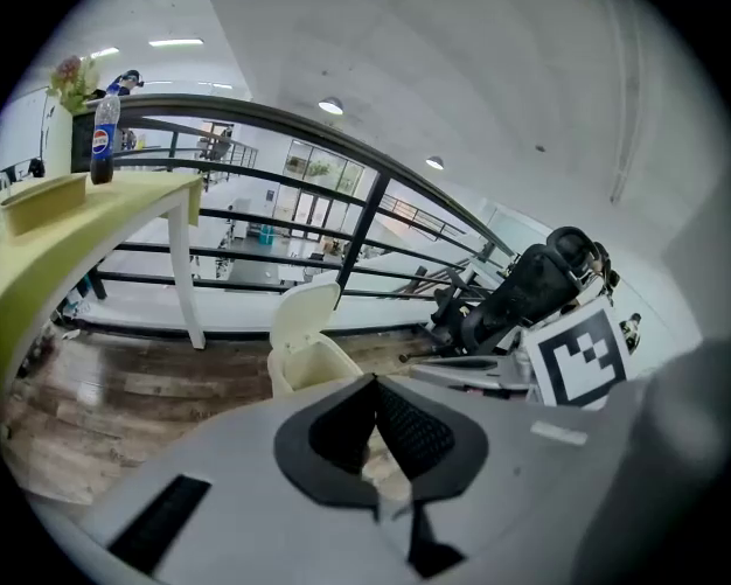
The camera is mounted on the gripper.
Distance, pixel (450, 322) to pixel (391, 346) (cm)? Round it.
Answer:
45 cm.
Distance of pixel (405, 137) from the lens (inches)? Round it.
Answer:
160 in.
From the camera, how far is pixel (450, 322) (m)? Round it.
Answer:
0.97 m.
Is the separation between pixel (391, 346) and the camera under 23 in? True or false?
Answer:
False.
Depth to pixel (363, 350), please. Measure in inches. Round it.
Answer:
43 in.
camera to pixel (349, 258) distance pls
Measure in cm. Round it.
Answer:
93 cm.
